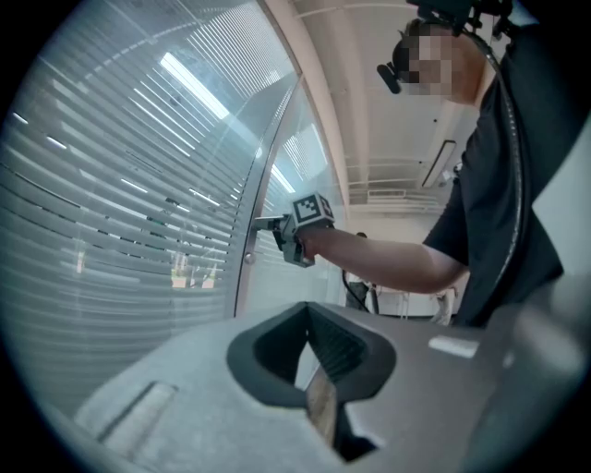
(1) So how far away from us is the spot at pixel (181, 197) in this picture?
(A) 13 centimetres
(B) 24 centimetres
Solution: B
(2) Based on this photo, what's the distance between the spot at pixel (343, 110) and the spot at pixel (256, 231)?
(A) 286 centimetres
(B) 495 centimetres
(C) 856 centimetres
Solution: A
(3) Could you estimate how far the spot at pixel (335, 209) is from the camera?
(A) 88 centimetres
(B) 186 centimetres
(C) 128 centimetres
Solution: B
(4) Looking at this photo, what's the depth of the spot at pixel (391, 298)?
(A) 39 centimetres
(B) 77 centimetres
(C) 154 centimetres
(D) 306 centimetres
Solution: D
